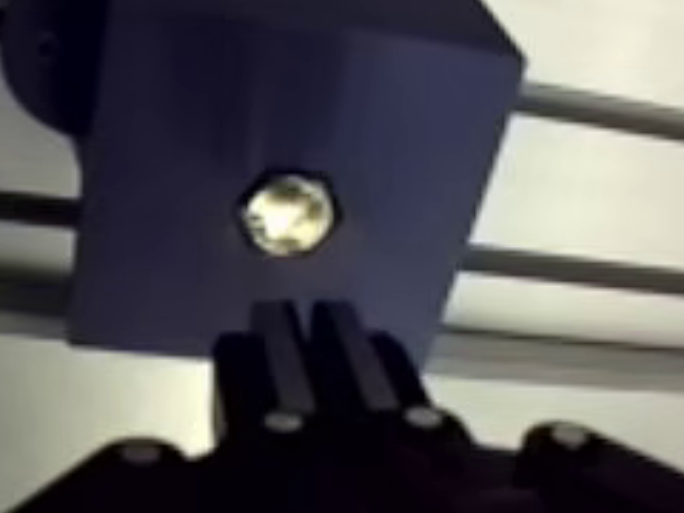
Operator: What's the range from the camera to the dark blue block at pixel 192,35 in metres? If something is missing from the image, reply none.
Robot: Roughly 0.18 m
